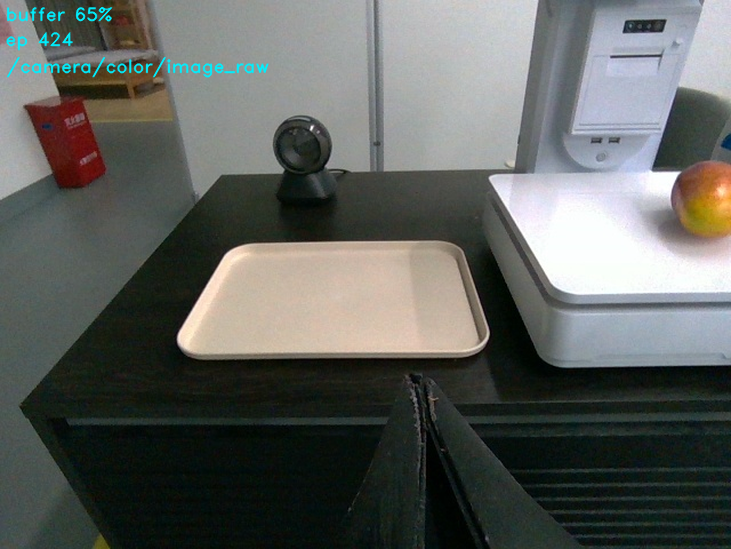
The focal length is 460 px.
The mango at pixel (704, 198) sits 407 mm from the camera.
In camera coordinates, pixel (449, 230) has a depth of 657 mm.
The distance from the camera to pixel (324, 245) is 610 mm.
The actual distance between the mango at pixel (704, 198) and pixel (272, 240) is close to 502 mm.
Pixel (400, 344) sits 445 mm from the camera.
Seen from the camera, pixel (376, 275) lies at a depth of 556 mm.
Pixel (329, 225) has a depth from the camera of 686 mm.
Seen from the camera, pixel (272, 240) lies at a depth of 651 mm.
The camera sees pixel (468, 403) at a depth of 384 mm.
